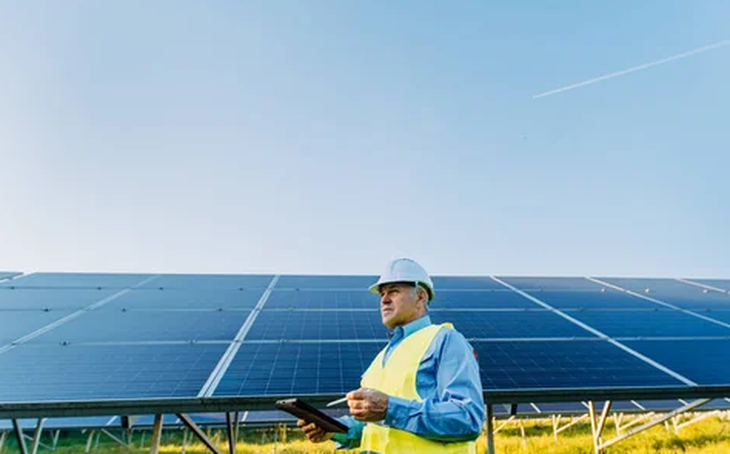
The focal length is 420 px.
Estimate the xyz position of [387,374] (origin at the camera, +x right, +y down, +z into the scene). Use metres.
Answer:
(0.13, 0.87, 2.41)

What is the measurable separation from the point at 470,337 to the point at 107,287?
742cm

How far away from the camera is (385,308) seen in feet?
8.68

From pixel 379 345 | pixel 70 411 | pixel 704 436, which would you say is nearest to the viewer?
pixel 70 411

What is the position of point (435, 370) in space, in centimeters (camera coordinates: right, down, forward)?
(39, 80, 227)

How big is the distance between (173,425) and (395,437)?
10.6 m

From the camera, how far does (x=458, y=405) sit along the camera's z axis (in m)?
1.95

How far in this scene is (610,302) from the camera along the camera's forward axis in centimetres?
766

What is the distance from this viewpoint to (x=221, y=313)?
6.64 meters

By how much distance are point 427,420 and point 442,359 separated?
1.31ft

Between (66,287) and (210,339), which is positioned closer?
(210,339)

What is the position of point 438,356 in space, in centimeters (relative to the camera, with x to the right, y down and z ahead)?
(40, 72, 226)

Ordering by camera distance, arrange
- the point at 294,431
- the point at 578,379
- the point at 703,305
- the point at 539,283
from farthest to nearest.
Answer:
the point at 294,431, the point at 539,283, the point at 703,305, the point at 578,379

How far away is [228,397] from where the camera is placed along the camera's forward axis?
11.2 ft

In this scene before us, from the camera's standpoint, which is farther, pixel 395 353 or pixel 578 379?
pixel 578 379

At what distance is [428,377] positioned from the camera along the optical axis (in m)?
2.26

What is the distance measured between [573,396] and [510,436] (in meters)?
13.7

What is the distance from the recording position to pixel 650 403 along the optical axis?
13.3 m

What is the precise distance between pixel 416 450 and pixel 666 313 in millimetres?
6880

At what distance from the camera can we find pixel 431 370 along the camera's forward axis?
2266mm

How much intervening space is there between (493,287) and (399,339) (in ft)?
22.4

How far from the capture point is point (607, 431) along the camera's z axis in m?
16.4

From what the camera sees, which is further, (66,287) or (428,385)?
(66,287)
